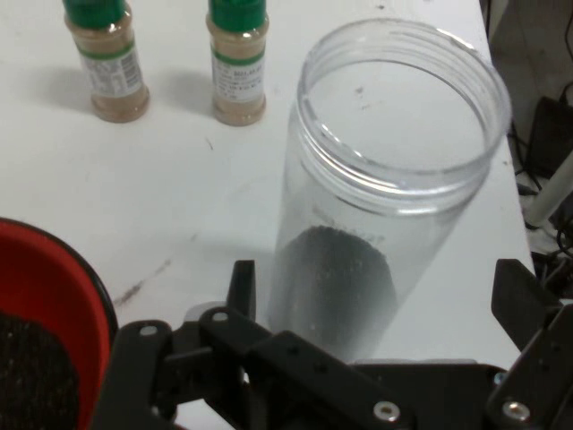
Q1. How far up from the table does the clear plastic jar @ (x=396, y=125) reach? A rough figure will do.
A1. I'd say 18 cm.

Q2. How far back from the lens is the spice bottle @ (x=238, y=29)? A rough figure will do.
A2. Somewhere near 31 cm.

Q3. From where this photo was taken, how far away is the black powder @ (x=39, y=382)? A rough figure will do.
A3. About 26 cm from the camera.

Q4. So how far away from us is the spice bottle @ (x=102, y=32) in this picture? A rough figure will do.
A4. I'd say 31 cm.

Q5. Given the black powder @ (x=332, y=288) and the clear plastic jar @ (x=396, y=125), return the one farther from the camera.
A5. Probably the black powder.

